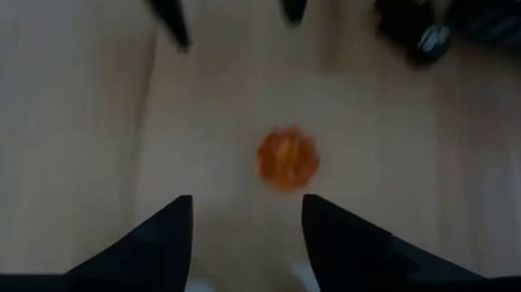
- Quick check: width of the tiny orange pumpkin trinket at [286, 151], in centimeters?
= 2.3
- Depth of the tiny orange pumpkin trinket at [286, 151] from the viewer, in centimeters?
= 12.5
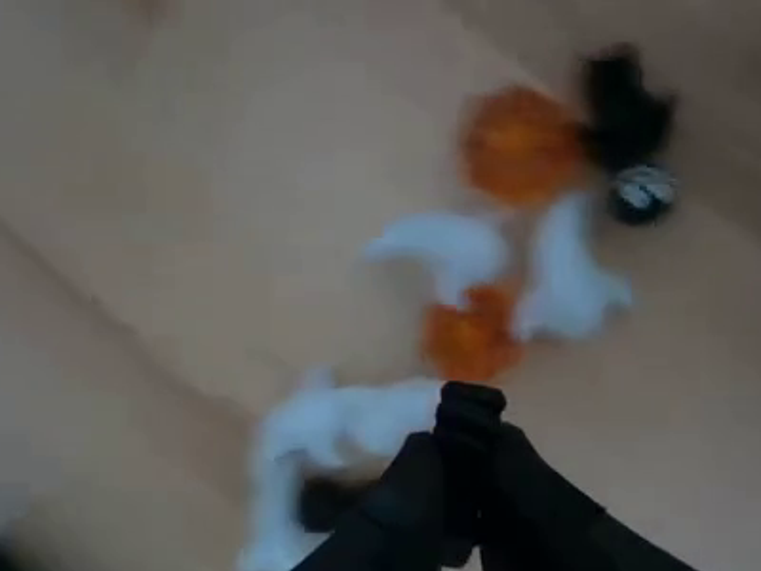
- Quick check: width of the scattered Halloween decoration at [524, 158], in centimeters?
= 2.5
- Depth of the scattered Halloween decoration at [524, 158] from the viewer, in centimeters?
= 13.3
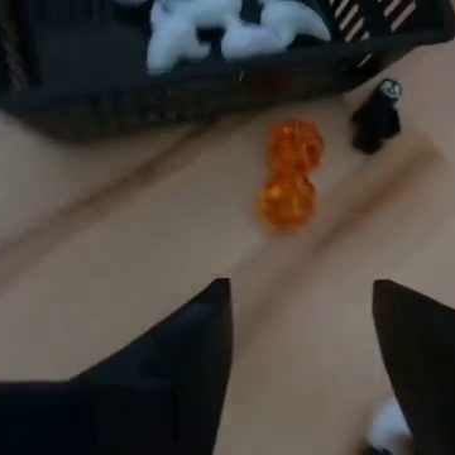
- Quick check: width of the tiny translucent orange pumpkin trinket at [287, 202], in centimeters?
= 2.2
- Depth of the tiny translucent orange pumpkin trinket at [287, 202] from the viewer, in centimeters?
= 15.7
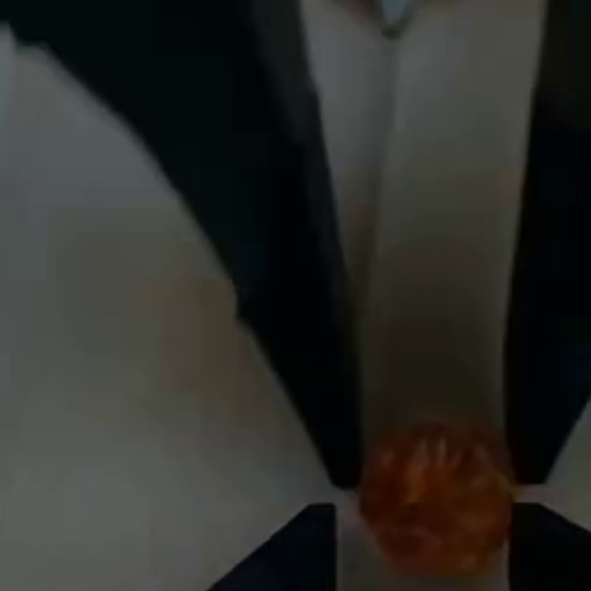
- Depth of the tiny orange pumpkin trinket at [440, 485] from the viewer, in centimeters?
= 10.3
